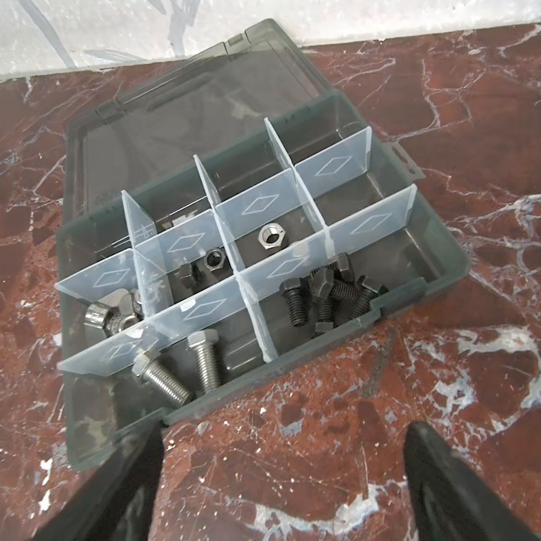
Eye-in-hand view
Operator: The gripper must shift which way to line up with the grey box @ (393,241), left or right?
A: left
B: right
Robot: B
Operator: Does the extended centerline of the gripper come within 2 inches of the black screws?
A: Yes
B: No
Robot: B
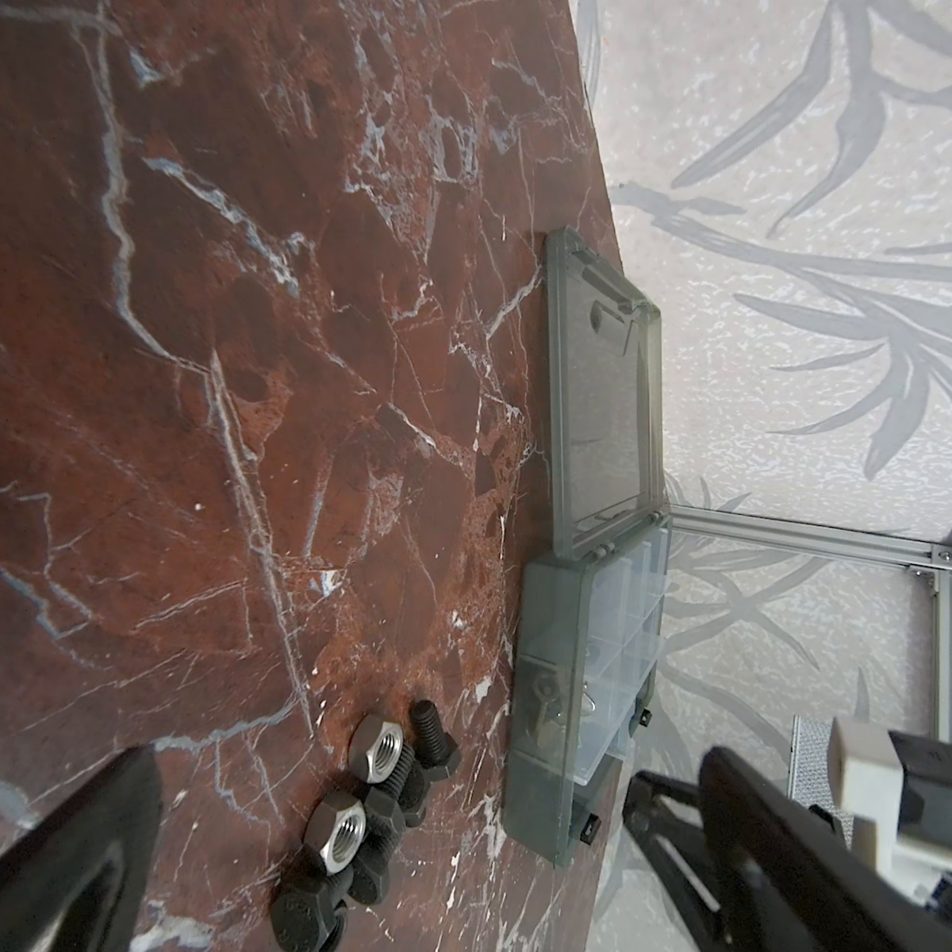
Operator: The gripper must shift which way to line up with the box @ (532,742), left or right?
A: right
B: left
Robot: A
